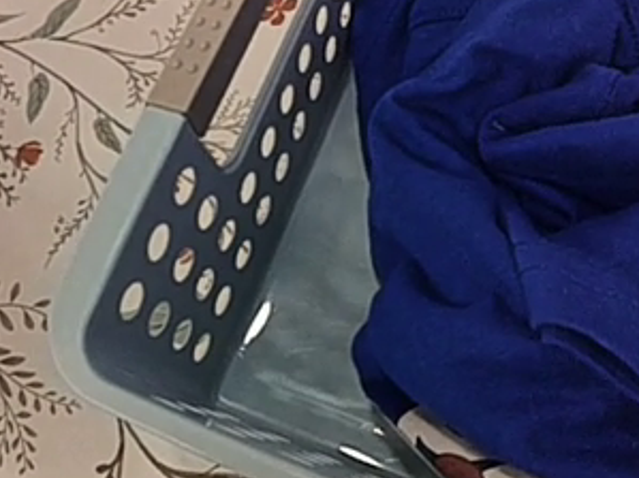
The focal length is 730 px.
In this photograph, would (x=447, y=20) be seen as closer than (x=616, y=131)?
No

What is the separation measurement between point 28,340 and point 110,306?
0.336ft

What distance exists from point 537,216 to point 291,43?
84 millimetres

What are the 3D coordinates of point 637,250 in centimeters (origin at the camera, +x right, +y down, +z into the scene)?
(6.4, 0.2, 13.7)

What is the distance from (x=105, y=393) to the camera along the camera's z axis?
13.8 cm

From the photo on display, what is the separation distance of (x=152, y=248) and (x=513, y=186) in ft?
0.286

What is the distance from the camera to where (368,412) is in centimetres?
20.9

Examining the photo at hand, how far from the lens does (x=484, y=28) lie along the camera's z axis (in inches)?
6.65

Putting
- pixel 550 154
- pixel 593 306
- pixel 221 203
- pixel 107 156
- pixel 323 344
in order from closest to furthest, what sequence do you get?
pixel 593 306
pixel 550 154
pixel 221 203
pixel 323 344
pixel 107 156

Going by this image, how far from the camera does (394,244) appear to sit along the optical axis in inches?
6.65

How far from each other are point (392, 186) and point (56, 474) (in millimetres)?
142

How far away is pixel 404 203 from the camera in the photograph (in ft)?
0.531

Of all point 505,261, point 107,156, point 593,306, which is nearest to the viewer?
point 593,306

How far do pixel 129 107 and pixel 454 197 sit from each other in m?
0.152

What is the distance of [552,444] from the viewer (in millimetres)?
126

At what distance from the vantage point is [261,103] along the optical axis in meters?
0.196

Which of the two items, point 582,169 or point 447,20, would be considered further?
point 447,20

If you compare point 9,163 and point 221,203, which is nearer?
point 221,203

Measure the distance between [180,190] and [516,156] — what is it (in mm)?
79

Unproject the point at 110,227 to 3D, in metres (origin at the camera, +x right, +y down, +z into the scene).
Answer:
(-0.044, -0.002, 0.150)

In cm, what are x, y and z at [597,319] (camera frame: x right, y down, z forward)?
(4.7, 1.3, 11.8)

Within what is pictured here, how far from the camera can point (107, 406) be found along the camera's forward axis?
137mm

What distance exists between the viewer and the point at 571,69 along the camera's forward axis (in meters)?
0.167
